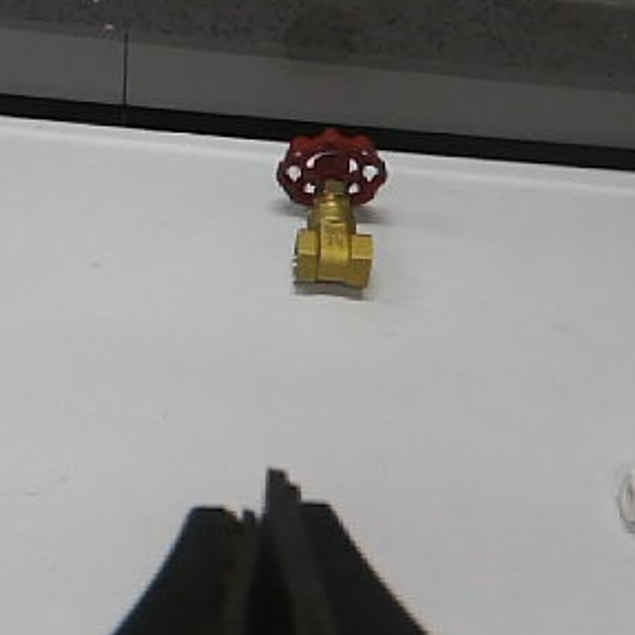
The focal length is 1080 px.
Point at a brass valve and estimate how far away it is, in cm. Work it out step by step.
Pixel: (330, 171)
Endpoints: (314, 282), (338, 134)
Span in pixels = √((338 − 314)² + (282 − 134)²) = 150 px
Actual span ≈ 7.1 cm
Depth = focal length × actual span / span in pixels = 1080 × 7.1 / 150 = 51.1 cm
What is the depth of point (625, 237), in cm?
54.4
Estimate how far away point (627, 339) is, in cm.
48.7
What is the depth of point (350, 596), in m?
0.100
